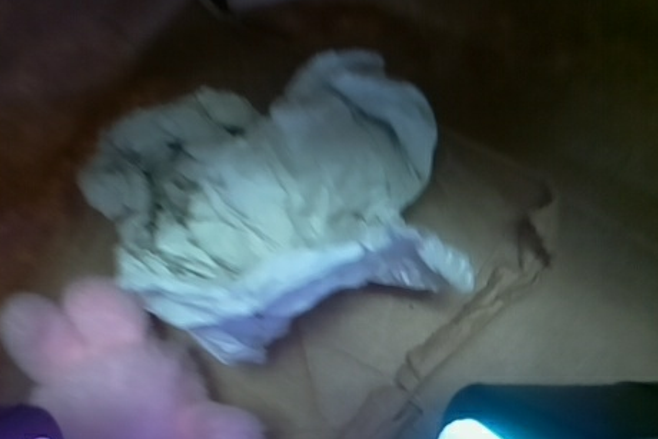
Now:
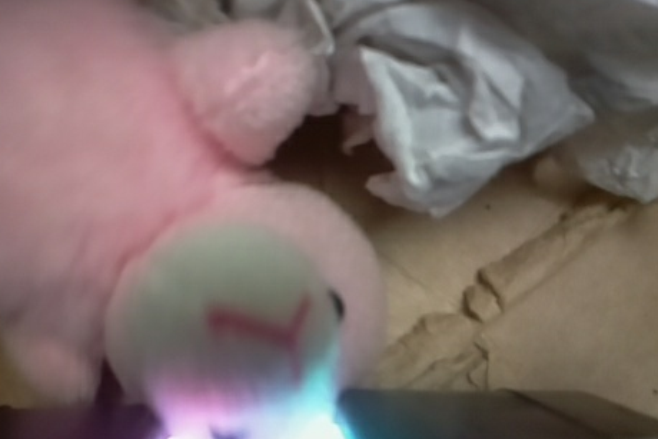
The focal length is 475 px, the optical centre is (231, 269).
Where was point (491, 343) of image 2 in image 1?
[424, 402]
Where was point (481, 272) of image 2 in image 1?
[408, 354]
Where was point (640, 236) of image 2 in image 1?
[518, 312]
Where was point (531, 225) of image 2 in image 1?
[434, 320]
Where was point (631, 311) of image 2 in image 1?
[519, 366]
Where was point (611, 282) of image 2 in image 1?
[500, 348]
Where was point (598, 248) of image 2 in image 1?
[487, 326]
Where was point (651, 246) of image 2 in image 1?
[528, 318]
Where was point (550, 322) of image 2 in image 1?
[459, 383]
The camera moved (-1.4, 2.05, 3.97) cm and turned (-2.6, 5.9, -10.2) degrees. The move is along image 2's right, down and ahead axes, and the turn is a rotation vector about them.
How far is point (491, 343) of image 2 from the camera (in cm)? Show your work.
In image 1: (424, 402)
Lens distortion: too large to triangulate
Depth ≈ 7.1 cm
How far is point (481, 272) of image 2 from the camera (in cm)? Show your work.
In image 1: (408, 354)
Lens distortion: small
Corrected for the turn = (408, 354) rotated by (2.6, -5.9, 10.2) degrees = (338, 354)
Disparity in x = 338 - 481 = -143 px
Pixels from centre = 338 - 231 = 107 px
Depth = (focal length · move right - pixels from centre · move ahead) / disparity = (475 · (-1.4) - 107 · 3.97) / (-143) = (-665 - 424.79) / (-143) = -1089.79 / (-143) = 7.6 cm
